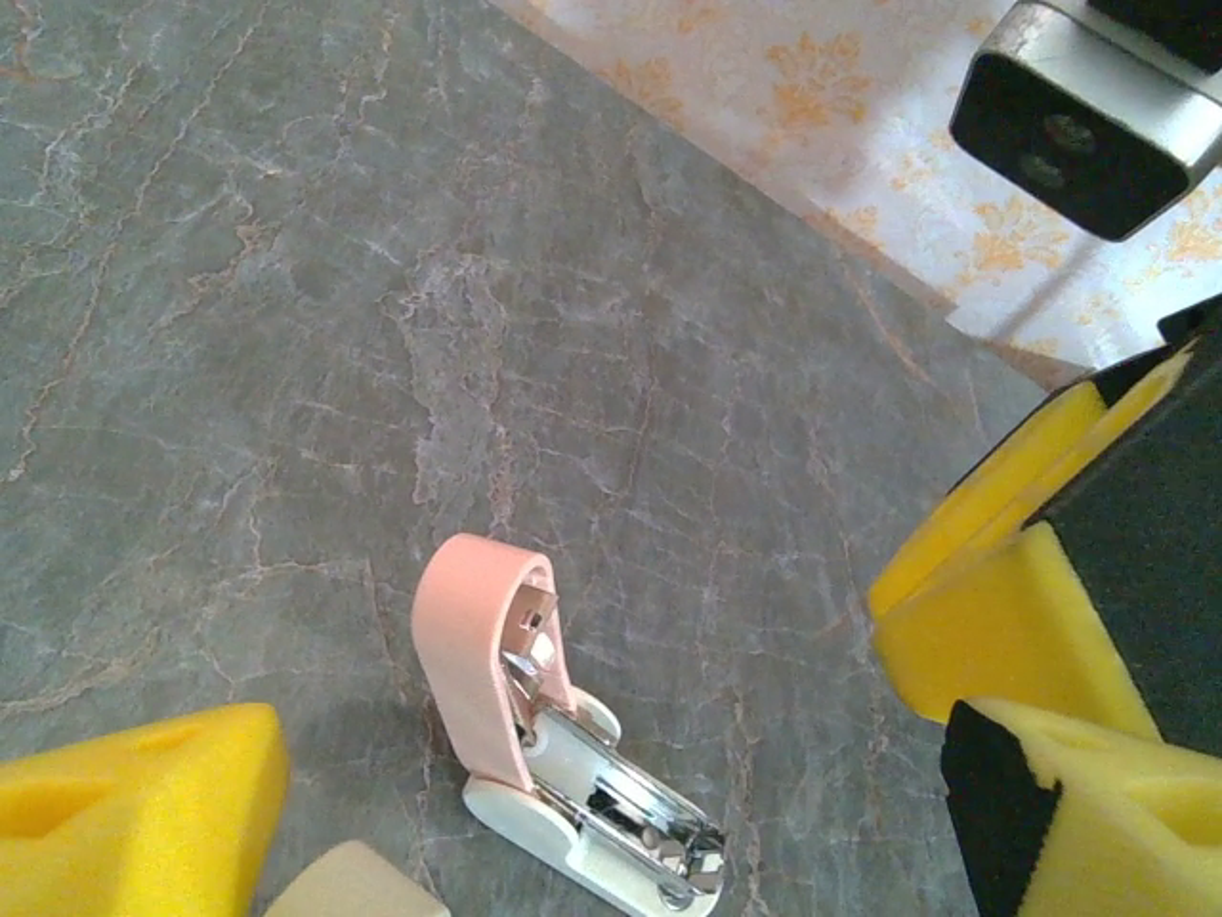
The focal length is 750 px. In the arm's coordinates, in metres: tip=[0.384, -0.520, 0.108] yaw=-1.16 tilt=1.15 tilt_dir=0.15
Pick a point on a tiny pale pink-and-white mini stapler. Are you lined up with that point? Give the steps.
Tiny pale pink-and-white mini stapler: pixel (548, 784)
Spot straight below the gripper: (413, 840)
Error right in the image ~ 0.020 m
Error up in the image ~ 0.009 m
Image right, in the arm's axes = (cos(yaw), sin(yaw)) = (cos(-1.16), sin(-1.16)) = (0.399, -0.917)
Image up, in the arm's axes = (-sin(yaw), cos(yaw)) = (0.917, 0.399)
Move = error right * image right + error up * image up = 0.020 * (0.399, -0.917) + 0.009 * (0.917, 0.399) = (0.016, -0.015) m
Goal = tip + move = (0.384, -0.520) + (0.016, -0.015) = (0.400, -0.535) m
Length of the move = sqrt(0.016**2 + (-0.015)**2) = 0.022 m
Lined up (within 0.02 m)? 0.022 >= 0.02, so no
